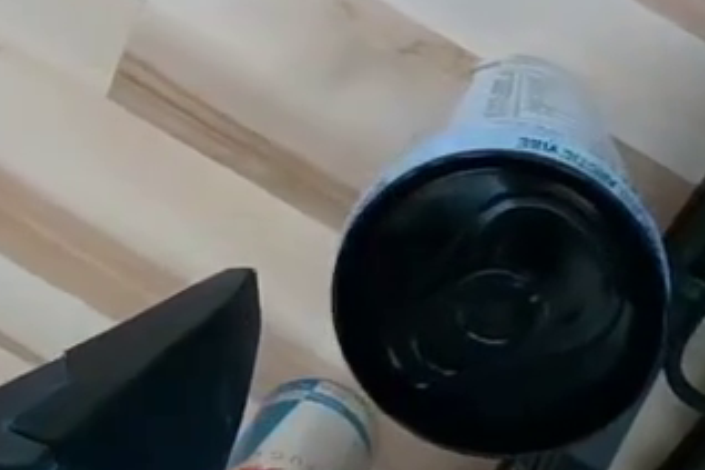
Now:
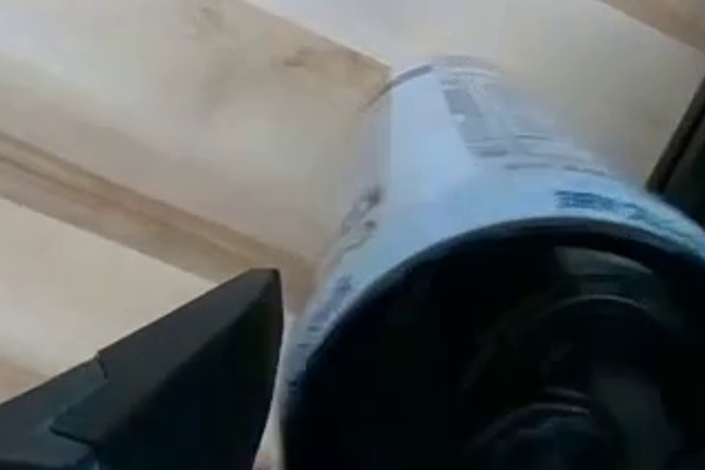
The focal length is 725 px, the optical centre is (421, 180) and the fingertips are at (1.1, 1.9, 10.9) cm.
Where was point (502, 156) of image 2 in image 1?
[498, 117]
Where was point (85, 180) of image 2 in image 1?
[234, 129]
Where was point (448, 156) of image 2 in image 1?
[470, 116]
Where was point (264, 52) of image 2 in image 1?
[387, 40]
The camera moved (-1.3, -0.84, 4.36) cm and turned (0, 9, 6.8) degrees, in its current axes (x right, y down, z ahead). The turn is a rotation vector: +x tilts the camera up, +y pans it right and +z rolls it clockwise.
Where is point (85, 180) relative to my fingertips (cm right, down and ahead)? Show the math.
In image 1: (234, 129)
Lens distortion: small
With the camera's turn undone = (234, 129) rotated by (0, -9, -6.8) degrees = (101, 157)
Disparity in y = 157 - 180 = -23 px
Pixels from centre = 157 - 180 = -23 px
Depth = (focal length × move down - pixels from centre × move ahead) / disparity = (725 × (-0.84) - (-23) × 4.36) / (-23) = (-609 - (-100.28)) / (-23) = -508.72 / (-23) = 22.1 cm
Right of the camera = (x - centre x) × depth / focal length = (85 - 421) × 22.1 / 725 = -10.2 cm
Down from the camera = (y - centre y) × depth / focal length = (180 - 180) × 22.1 / 725 = 0.0 cm
Offset = (right, down, depth) - fingertips = (-10.2, 0.0, 22.1) - (1.1, 1.9, 10.9) = (-11.3, -1.9, 11.2) cm
Would closing now pinch that exact spot? no
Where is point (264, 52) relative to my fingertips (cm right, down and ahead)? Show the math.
In image 1: (387, 40)
Lens distortion: small, but the parallax is too slight for a reliable depth
Depth by eye ≈ 21.5 cm
Right of the camera = (x - centre x) × depth / focal length = (264 - 421) × 21.5 / 725 = -4.7 cm
Down from the camera = (y - centre y) × depth / focal length = (52 - 180) × 21.5 / 725 = -3.8 cm
Offset = (right, down, depth) - fingertips = (-4.7, -3.8, 21.5) - (1.1, 1.9, 10.9) = (-5.8, -5.7, 10.6) cm
Would closing now pinch that exact spot? no
